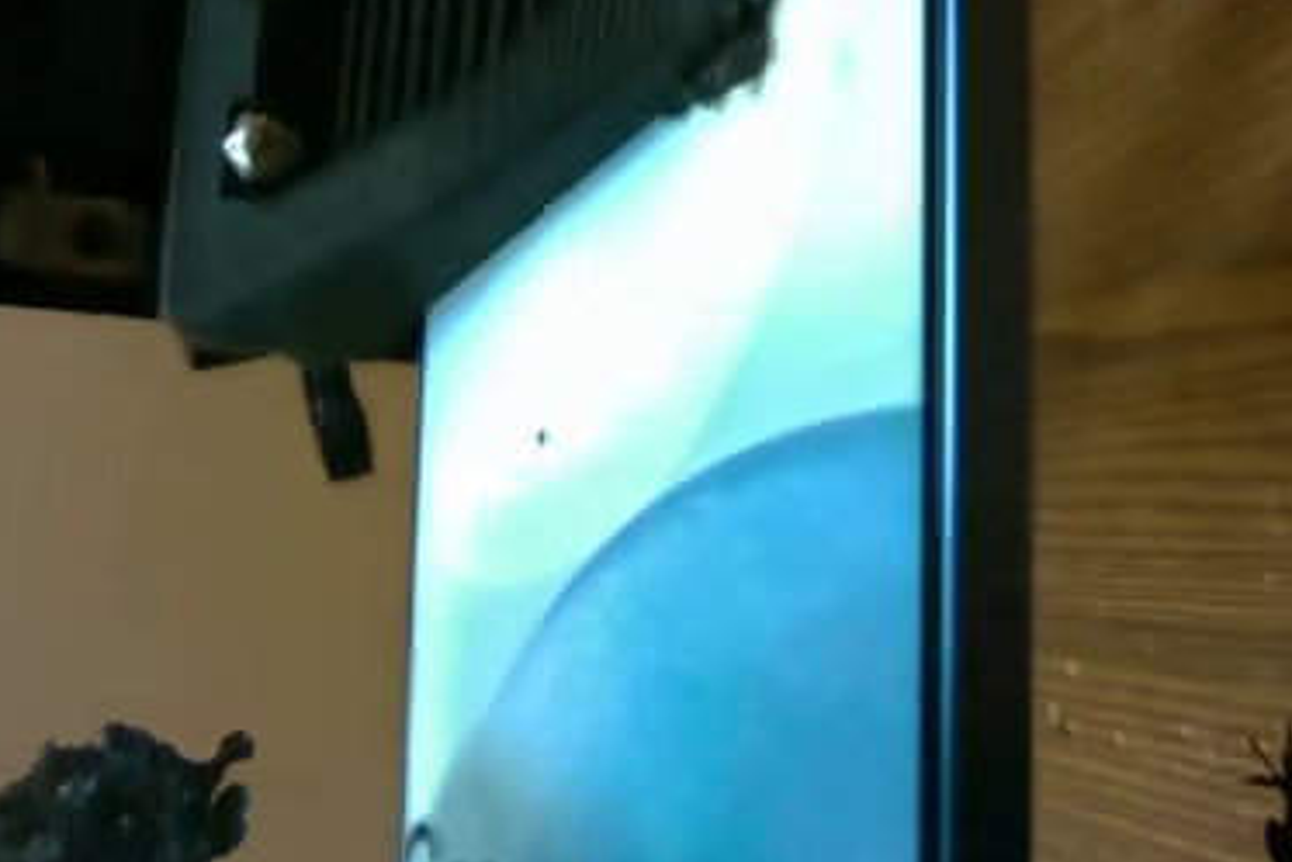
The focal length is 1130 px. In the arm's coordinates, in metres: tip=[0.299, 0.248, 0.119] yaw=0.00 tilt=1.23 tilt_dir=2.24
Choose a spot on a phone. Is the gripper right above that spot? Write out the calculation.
Phone: pixel (715, 759)
Spot straight below the gripper: (753, 792)
Gap right in the picture ~ 0.018 m, after correcting for the viewing angle (in raw pixels, the point is left of the landing spot)
Gap up in the picture ~ 0.001 m
Picture right, in the arm's axes = (cos(yaw), sin(yaw)) = (cos(0.00), sin(0.00)) = (1.000, 0.000)
Picture up, in the arm's axes = (-sin(yaw), cos(yaw)) = (0.000, 1.000)
Move = gap right * picture right + gap up * picture up = 0.018 * (1.000, 0.000) + 0.001 * (0.000, 1.000) = (0.018, 0.001) m
New position = tip + move = (0.299, 0.248) + (0.018, 0.001) = (0.317, 0.249) m
Distance to move = sqrt(0.018**2 + 0.001**2) = 0.018 m
Lined up (within 0.02 m)? 0.018 < 0.02, so yes
